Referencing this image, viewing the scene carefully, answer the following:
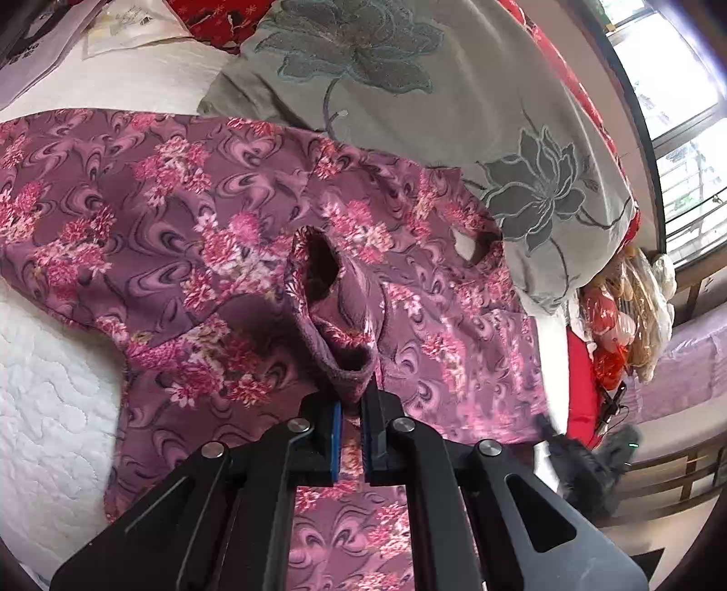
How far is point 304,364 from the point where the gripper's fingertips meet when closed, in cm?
3.9

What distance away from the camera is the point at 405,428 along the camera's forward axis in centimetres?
7.7

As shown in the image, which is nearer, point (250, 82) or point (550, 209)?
point (250, 82)

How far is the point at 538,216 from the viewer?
0.943 feet

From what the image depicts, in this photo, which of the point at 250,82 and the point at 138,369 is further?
the point at 250,82

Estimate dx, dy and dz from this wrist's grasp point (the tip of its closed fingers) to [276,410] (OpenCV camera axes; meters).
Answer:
(-0.040, 0.026, 0.008)

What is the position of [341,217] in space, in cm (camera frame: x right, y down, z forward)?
(-0.8, -6.1, 20.7)

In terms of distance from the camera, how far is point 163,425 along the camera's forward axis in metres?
0.103

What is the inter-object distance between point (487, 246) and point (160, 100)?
14.64 inches

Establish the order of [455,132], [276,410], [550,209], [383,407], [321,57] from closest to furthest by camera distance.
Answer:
1. [383,407]
2. [276,410]
3. [321,57]
4. [455,132]
5. [550,209]

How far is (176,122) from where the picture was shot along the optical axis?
0.152m

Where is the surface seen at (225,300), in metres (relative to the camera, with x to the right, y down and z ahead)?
(-0.068, 0.001, 0.141)

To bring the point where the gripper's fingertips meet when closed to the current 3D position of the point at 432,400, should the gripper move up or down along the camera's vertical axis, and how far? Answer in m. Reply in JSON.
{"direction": "down", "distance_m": 0.045}

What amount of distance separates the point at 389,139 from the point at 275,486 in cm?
25.5

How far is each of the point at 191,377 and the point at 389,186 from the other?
20.0 cm

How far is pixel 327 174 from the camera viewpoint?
0.203 m

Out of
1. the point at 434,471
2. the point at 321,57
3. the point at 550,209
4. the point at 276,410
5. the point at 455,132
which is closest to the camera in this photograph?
the point at 434,471

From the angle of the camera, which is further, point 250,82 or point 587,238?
point 587,238

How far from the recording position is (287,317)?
0.162 metres

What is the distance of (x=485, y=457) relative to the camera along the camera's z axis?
0.060 m

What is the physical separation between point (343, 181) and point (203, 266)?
12.6 cm

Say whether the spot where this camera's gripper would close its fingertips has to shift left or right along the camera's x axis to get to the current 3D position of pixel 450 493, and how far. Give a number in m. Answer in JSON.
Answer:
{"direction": "right", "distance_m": 0.023}

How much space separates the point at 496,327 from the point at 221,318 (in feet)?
0.952

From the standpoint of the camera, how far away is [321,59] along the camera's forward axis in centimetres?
17.3

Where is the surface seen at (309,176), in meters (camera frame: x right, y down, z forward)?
(-0.032, -0.093, 0.198)

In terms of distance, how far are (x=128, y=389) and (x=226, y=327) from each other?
6.4cm

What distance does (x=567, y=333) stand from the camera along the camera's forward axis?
0.609 meters
